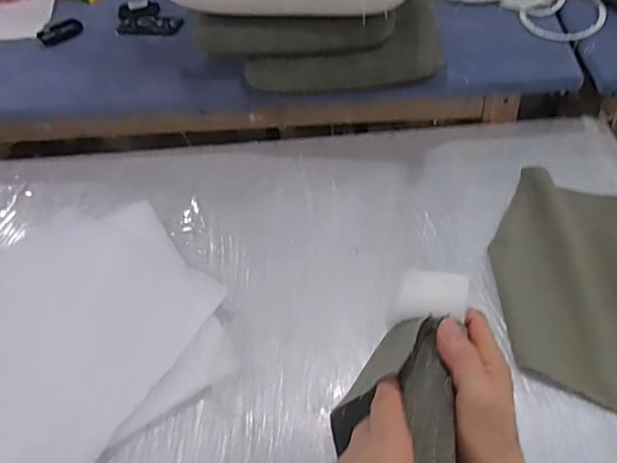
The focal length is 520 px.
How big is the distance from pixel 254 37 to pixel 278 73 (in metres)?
0.088

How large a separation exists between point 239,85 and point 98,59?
36.9 centimetres

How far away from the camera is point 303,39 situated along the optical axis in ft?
3.758

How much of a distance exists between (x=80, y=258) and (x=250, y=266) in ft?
1.129

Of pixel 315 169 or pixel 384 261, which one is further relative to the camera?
pixel 315 169

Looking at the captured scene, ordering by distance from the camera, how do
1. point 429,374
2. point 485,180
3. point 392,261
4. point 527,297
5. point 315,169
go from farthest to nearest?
point 315,169 > point 485,180 > point 392,261 > point 527,297 > point 429,374

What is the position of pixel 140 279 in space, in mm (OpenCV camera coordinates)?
(-318, 95, 1055)

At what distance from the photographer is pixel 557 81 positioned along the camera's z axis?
3.741ft

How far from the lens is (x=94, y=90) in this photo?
1314 millimetres

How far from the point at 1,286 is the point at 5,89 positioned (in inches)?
21.04

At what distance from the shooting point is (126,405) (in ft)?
2.884

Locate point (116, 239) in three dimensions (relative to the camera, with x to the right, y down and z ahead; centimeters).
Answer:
(-39.0, 1.9, 114.8)

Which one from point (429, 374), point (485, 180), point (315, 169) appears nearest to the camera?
point (429, 374)

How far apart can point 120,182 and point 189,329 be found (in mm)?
512

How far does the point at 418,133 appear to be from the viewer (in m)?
1.286

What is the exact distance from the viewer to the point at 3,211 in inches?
50.76

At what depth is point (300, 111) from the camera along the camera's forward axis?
1.272 m

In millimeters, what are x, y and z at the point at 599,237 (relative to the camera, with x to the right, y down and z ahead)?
(531, 11, 899)

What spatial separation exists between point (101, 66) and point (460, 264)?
3.147 ft

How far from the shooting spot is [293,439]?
2.678ft

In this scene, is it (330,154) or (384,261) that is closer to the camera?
(384,261)

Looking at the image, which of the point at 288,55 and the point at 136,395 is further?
the point at 288,55

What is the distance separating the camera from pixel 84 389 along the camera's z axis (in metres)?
0.913
